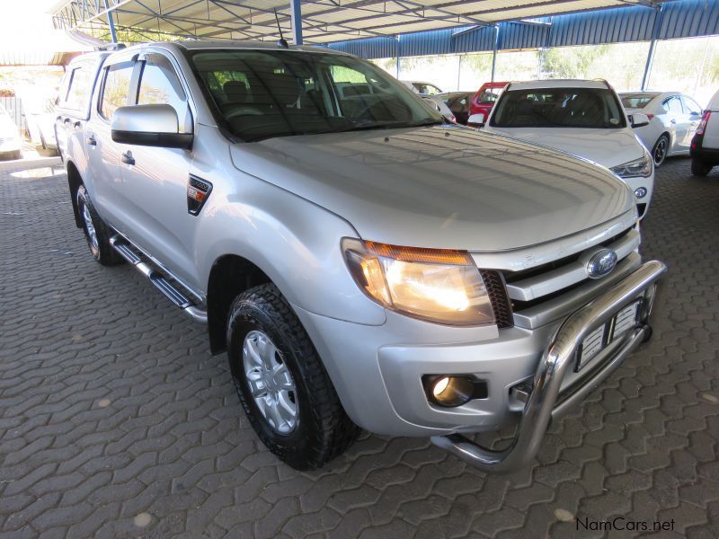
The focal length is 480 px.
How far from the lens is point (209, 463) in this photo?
2209 millimetres

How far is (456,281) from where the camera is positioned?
1.54m

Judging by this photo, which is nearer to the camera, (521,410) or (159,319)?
(521,410)

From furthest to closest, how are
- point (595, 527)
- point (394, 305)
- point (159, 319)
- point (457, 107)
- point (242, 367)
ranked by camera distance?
point (457, 107), point (159, 319), point (242, 367), point (595, 527), point (394, 305)

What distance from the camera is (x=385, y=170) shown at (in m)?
1.91

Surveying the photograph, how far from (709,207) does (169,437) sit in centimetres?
722

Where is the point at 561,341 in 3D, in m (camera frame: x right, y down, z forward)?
(0.63, 0.23, 1.50)

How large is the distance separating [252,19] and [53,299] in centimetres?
1851

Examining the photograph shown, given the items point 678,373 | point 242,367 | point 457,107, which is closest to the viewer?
point 242,367

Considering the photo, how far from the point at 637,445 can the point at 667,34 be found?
1822 cm

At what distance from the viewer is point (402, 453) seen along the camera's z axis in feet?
7.48

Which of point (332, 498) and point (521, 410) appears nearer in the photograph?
point (521, 410)

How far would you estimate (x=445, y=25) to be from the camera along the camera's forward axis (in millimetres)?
20594

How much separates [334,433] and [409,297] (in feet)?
2.20

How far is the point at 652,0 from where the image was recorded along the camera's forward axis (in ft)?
48.1

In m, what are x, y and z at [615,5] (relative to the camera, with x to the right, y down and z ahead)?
(8.24, -8.50, 15.54)

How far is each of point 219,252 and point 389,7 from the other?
57.9ft

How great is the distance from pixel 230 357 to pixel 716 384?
2.69m

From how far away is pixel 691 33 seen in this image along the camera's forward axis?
49.8ft

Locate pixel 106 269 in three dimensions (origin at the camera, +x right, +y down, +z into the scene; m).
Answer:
(-2.43, 0.00, 4.63)

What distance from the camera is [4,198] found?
804 centimetres

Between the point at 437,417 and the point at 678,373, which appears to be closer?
the point at 437,417

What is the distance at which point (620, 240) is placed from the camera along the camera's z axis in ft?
6.70
